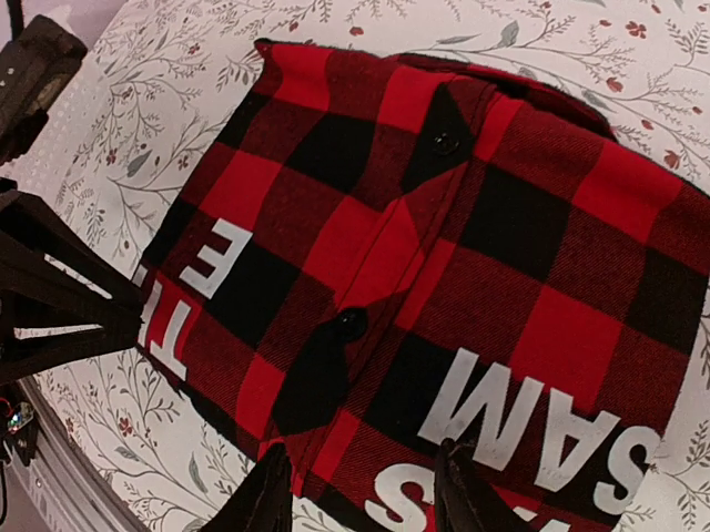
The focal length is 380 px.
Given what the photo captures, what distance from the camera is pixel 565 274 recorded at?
0.133m

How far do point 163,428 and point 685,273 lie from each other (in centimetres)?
31.0

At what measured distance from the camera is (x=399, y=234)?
14.8 cm

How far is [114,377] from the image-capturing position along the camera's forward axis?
0.242m

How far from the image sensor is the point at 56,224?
132 mm

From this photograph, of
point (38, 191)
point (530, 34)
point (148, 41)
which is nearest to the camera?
point (530, 34)

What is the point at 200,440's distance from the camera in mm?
209

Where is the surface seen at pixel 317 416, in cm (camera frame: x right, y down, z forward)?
(-1.5, 5.7, 13.4)

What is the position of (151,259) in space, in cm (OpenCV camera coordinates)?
(-10.9, -0.2, 18.1)

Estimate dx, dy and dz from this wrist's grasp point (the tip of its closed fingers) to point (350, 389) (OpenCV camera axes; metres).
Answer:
(-0.004, -0.007, 0.040)

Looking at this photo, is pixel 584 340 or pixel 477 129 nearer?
pixel 584 340

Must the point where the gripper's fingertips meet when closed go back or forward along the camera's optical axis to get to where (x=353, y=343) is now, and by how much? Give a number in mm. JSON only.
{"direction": "forward", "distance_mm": 45}

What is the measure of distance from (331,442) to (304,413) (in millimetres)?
15

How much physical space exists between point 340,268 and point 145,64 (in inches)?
13.30

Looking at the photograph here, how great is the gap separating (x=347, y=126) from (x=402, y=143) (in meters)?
0.031

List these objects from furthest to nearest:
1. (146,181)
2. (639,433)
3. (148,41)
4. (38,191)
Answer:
(148,41)
(38,191)
(146,181)
(639,433)

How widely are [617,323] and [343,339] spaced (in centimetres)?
10.8

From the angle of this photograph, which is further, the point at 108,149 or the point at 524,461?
the point at 108,149

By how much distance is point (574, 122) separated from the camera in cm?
15.2

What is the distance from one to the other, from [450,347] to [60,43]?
0.176 metres

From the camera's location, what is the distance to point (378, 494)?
0.126m

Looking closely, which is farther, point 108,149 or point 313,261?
point 108,149

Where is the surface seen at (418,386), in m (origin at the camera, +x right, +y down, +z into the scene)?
(0.022, 0.043, 0.129)

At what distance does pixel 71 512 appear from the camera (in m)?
0.239

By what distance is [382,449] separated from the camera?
0.126 metres

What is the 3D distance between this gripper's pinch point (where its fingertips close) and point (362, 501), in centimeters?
5.5

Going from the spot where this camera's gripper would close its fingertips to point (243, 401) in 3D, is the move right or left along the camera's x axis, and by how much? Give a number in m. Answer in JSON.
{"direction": "left", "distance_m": 0.049}
